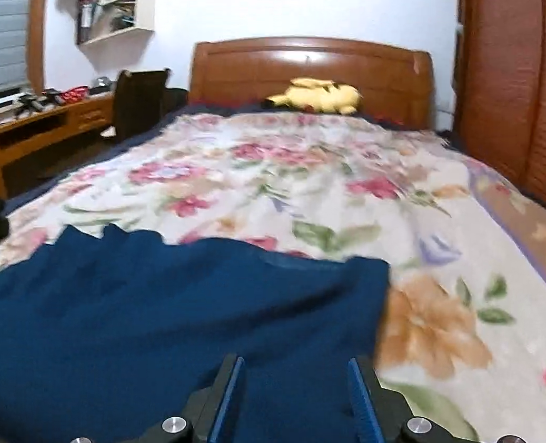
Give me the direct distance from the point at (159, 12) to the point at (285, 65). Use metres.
0.994
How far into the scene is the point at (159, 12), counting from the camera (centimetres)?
185.7
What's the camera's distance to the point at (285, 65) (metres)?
1.798
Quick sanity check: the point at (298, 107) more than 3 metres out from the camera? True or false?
false
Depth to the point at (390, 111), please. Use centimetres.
171.4
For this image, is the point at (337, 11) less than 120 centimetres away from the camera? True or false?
false
